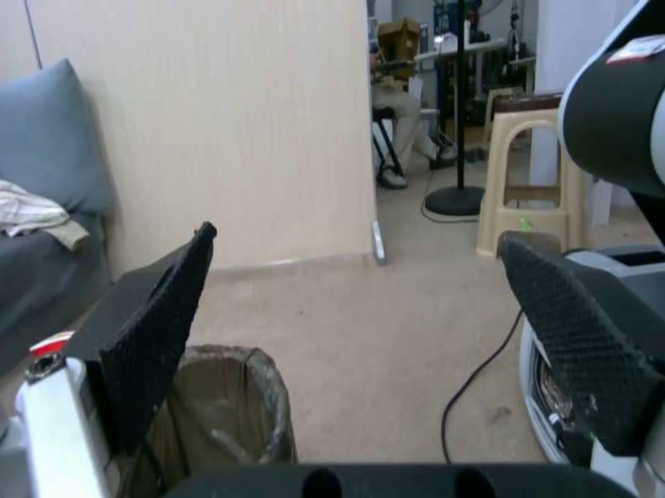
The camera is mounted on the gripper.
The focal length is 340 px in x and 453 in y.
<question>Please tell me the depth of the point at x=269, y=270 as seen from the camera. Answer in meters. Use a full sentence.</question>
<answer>Looking through the camera, the point at x=269, y=270 is about 1.445 meters away.</answer>
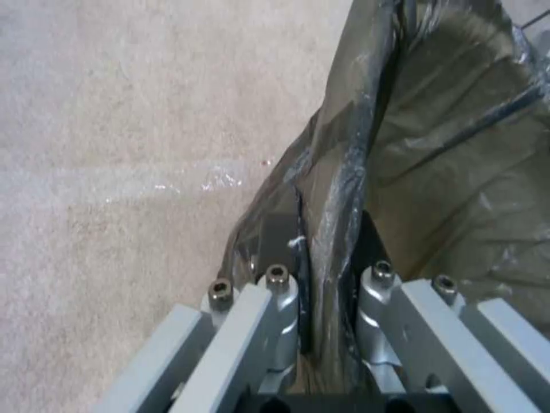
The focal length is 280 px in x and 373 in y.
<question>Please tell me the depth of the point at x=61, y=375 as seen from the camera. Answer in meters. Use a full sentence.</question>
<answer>Looking through the camera, the point at x=61, y=375 is about 0.319 meters away.</answer>
